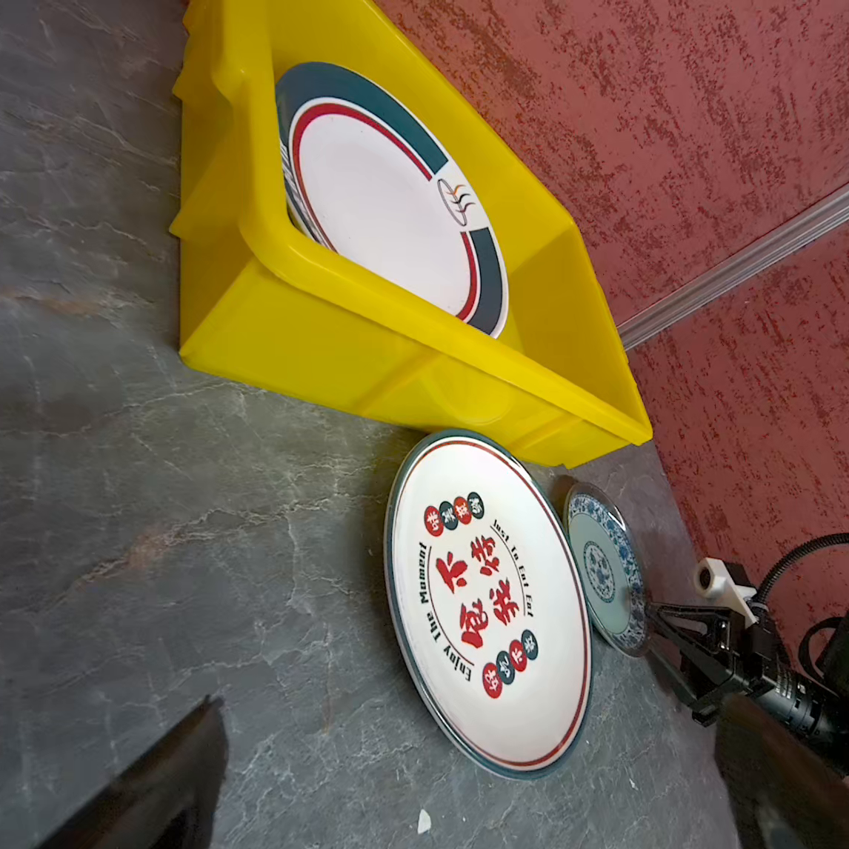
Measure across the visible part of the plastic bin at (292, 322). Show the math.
Real span: about 25.0 cm
Opposite edges: (409, 425), (418, 51)
Apparent span = sqrt((418 - 409)^2 + (425 - 51)^2) = 374 px
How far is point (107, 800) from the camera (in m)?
0.070
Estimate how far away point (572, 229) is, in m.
0.519
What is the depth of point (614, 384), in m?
0.457
